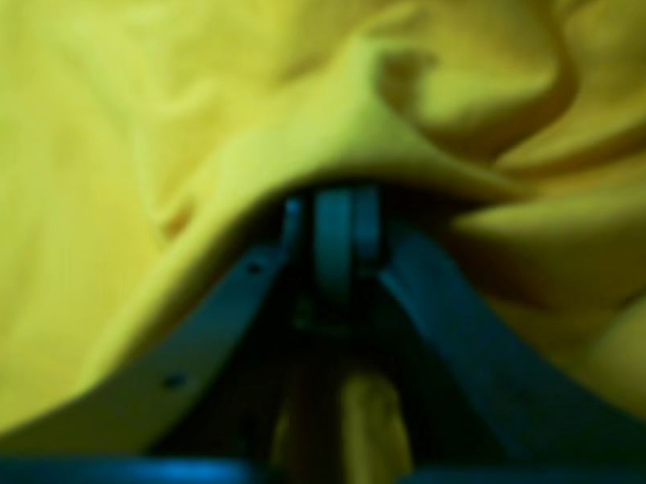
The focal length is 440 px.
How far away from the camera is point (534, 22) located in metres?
0.113

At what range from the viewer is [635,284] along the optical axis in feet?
0.347

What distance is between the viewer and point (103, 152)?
0.146 metres

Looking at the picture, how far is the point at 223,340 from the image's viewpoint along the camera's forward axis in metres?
0.068

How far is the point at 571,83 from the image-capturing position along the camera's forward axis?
4.36 inches

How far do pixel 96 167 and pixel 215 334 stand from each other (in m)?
0.102

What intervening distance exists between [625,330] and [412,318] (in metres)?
0.068

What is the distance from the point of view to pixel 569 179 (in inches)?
4.29

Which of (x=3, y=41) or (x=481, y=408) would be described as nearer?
(x=481, y=408)

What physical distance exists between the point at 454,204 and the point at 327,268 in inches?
1.52

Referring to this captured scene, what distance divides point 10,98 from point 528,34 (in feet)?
0.548

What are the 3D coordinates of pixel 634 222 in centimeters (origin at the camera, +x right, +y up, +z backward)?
(7.2, 0.5, -9.9)

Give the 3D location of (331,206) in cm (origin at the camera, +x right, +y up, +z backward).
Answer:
(0.2, 0.8, -9.3)

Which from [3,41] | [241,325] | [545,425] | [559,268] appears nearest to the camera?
[545,425]

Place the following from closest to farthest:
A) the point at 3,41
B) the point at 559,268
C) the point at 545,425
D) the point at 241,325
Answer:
the point at 545,425 < the point at 241,325 < the point at 559,268 < the point at 3,41

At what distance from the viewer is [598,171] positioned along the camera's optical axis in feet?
0.354

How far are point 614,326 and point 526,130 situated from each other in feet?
0.176

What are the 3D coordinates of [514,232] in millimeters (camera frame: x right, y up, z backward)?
(45, 2, -102)

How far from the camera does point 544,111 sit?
111 mm

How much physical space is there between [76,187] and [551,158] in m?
0.142

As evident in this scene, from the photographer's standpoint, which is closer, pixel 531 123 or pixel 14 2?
pixel 531 123

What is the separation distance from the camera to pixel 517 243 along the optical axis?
0.102 metres

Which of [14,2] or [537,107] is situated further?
[14,2]
